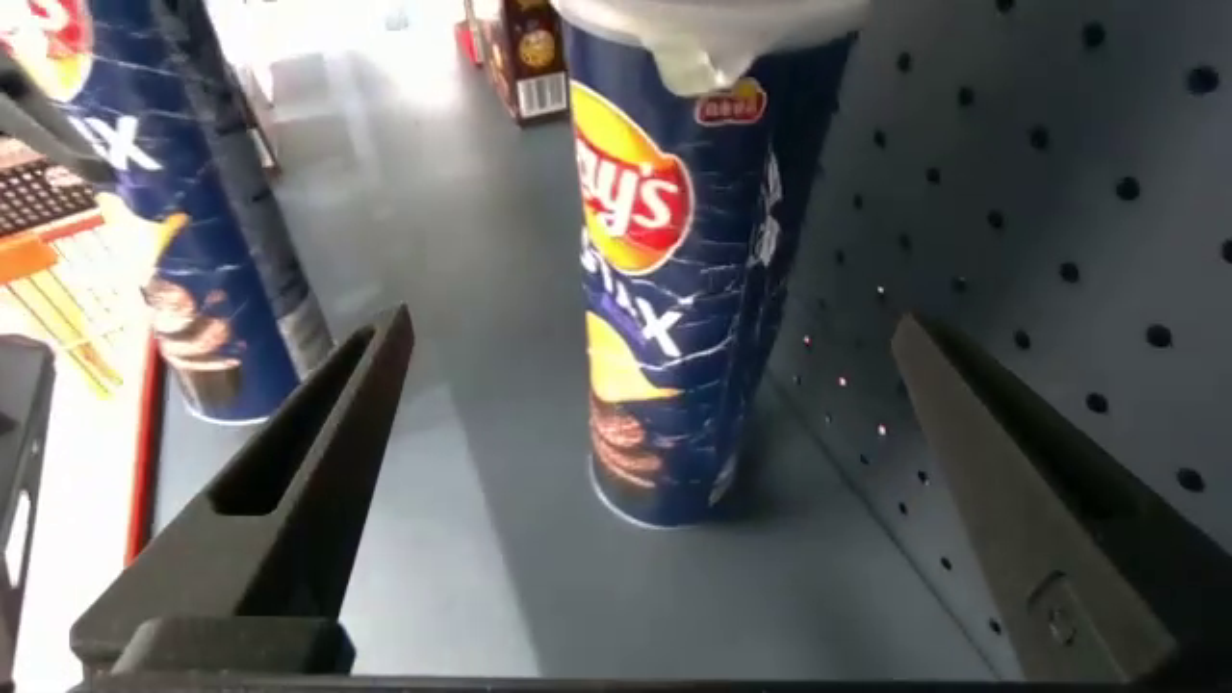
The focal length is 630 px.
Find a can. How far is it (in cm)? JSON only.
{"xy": [122, 58], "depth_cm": 19.1}
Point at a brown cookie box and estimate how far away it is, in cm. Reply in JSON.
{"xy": [524, 83], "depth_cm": 45.6}
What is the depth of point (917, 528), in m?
0.253
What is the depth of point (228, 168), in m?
0.230
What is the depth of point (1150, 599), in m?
0.065
